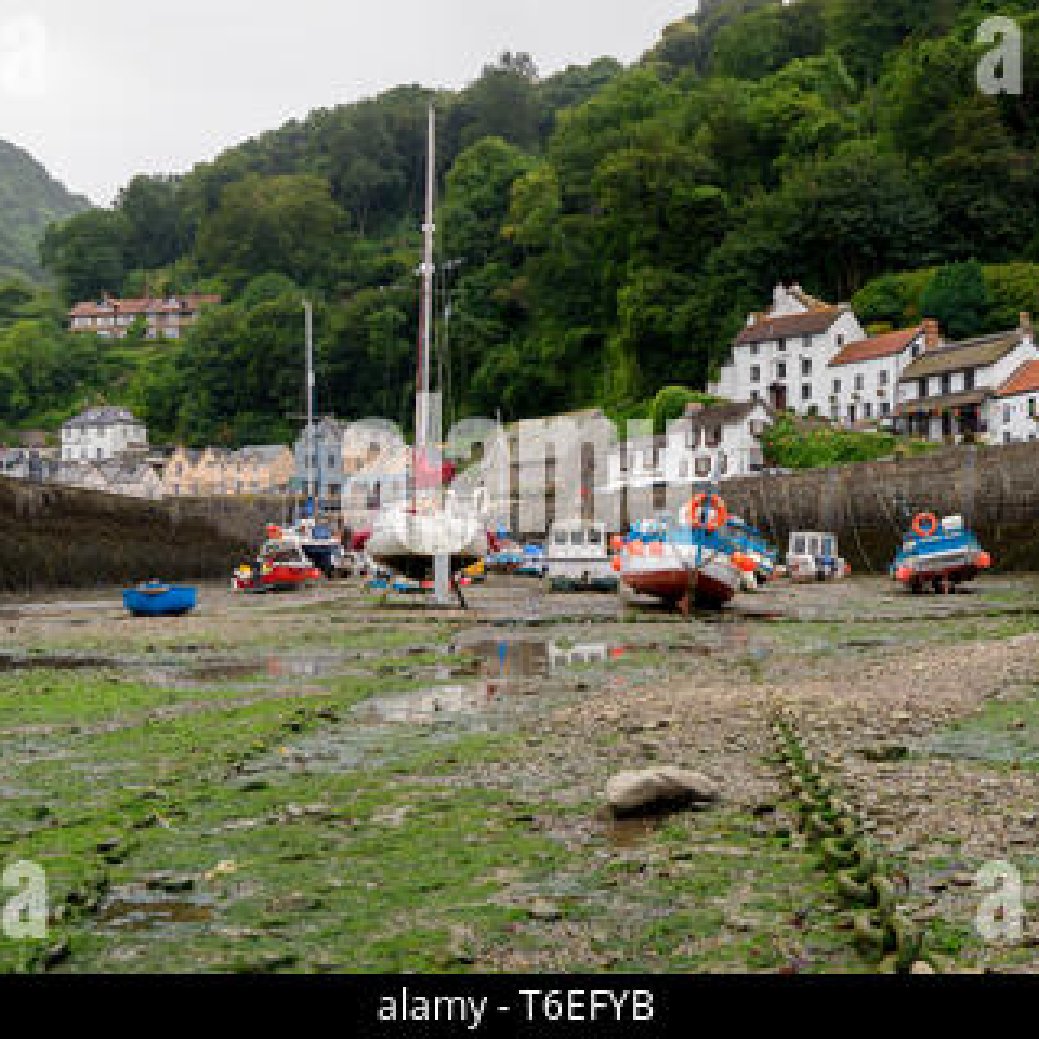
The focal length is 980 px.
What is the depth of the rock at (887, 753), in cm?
697.9
